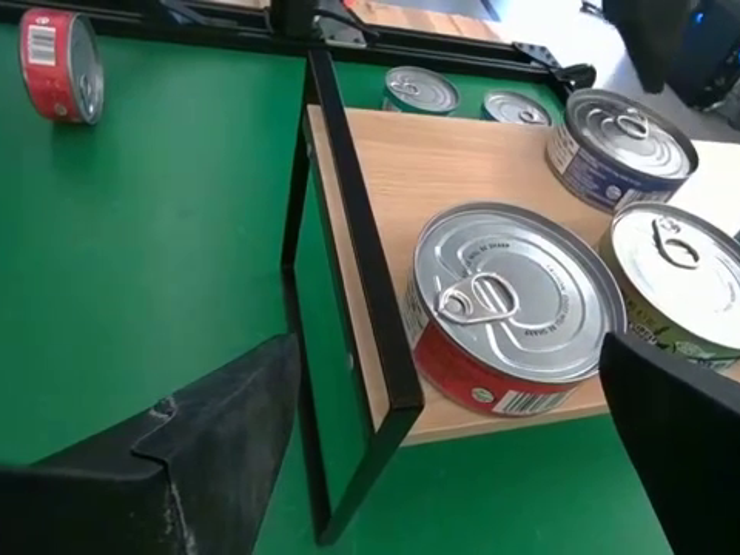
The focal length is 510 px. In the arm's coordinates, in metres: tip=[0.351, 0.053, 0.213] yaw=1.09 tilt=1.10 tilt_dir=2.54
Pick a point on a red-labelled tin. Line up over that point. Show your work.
Red-labelled tin: pixel (511, 309)
Where the gripper would land: below the image
Gap right in the image ~ 0.035 m
Gap up in the image ~ 0.053 m
Image right, in the arm's axes = (cos(yaw), sin(yaw)) = (cos(1.09), sin(1.09)) = (0.462, 0.887)
Image up, in the arm's axes = (-sin(yaw), cos(yaw)) = (-0.887, 0.462)
Move = gap right * image right + gap up * image up = 0.035 * (0.462, 0.887) + 0.053 * (-0.887, 0.462) = (-0.031, 0.056) m
Target = tip + move = (0.351, 0.053) + (-0.031, 0.056) = (0.320, 0.109) m
Length of the move = sqrt((-0.031)**2 + 0.056**2) = 0.064 m
Already lined up (within 0.02 m)? 0.064 >= 0.02, so no
